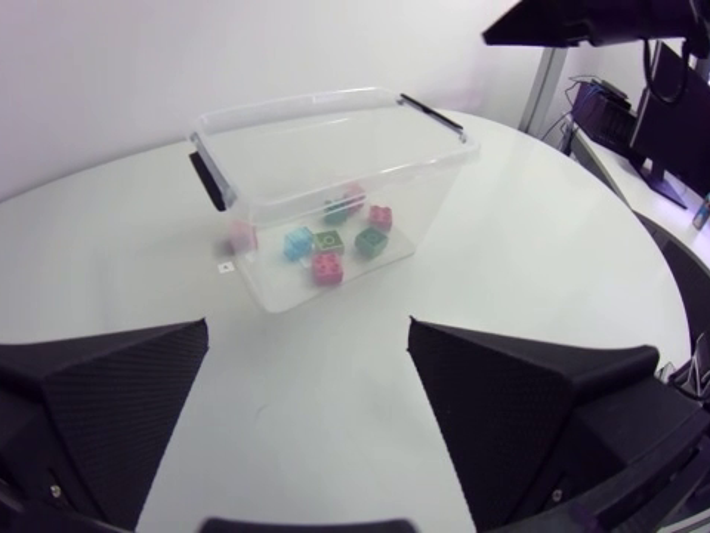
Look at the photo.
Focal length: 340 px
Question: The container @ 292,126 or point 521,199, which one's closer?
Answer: That would be the container @ 292,126.

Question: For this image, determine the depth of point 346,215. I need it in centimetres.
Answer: Depth: 30.4cm.

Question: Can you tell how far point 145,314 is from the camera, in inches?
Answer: Around 13.1in.

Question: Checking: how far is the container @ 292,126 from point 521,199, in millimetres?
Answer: About 490mm apart.

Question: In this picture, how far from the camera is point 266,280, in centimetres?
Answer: Maybe 30.7cm.

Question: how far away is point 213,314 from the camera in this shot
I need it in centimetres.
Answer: Around 35.2cm.

